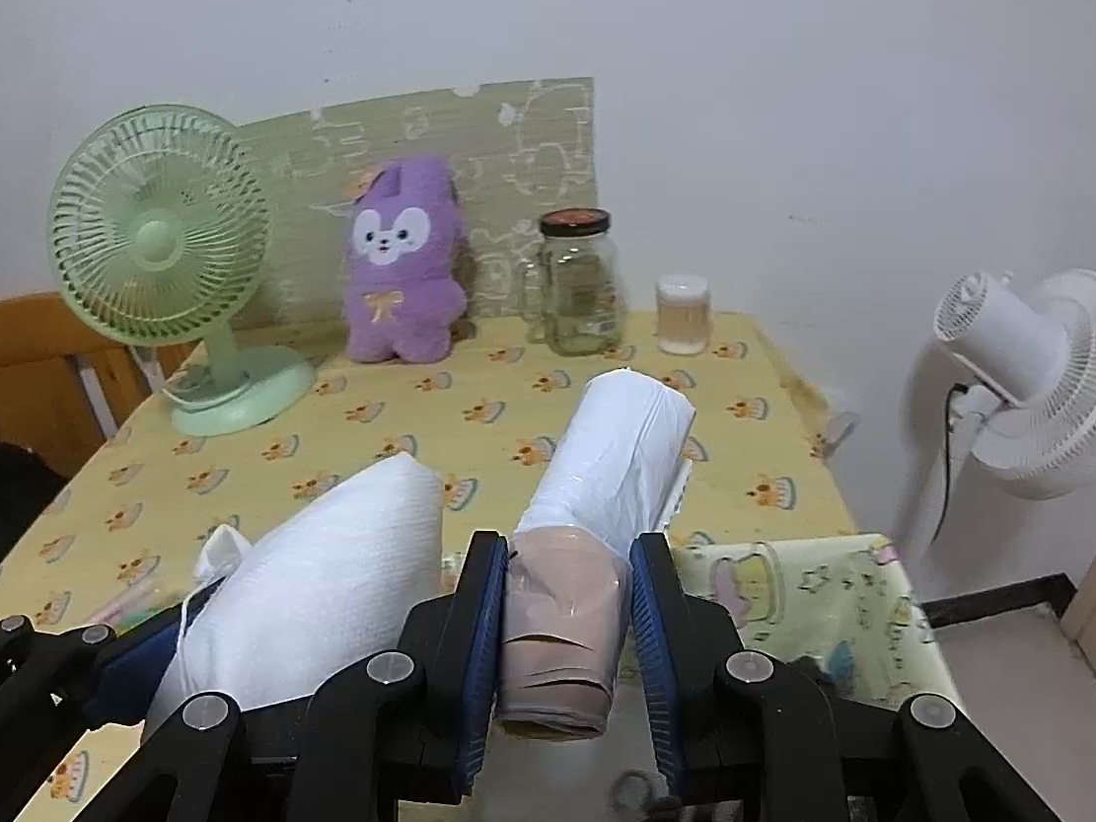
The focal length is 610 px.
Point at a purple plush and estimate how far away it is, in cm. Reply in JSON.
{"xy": [403, 298], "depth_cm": 61.1}
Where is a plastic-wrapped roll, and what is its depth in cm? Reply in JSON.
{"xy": [612, 481], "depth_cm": 12.7}
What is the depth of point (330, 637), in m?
0.11
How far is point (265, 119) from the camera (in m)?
0.61
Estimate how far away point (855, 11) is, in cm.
53.5
